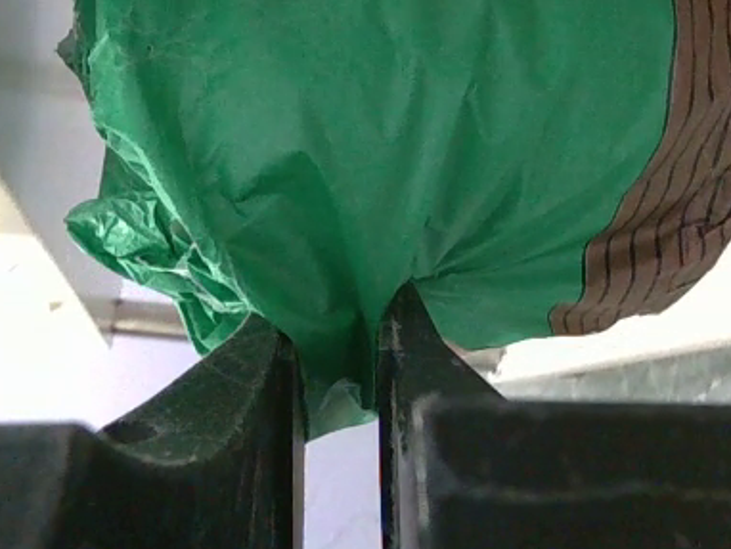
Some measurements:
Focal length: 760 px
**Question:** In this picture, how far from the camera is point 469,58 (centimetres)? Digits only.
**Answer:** 11.8

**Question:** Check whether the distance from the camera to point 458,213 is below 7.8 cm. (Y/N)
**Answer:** N

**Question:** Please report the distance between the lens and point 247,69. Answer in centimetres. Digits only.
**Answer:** 11.4

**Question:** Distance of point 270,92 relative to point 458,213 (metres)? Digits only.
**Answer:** 0.036

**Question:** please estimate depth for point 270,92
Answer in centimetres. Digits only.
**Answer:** 11.4

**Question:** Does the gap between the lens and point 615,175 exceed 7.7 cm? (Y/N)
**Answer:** Y

